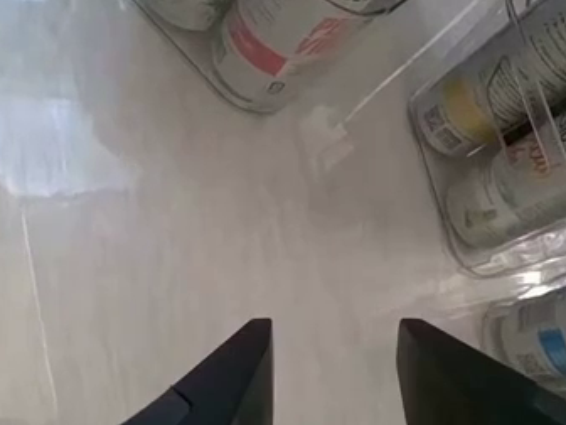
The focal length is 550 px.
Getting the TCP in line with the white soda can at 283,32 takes 13 millimetres left and 60 millimetres up.
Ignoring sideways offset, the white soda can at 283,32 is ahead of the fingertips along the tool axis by 188 millimetres.
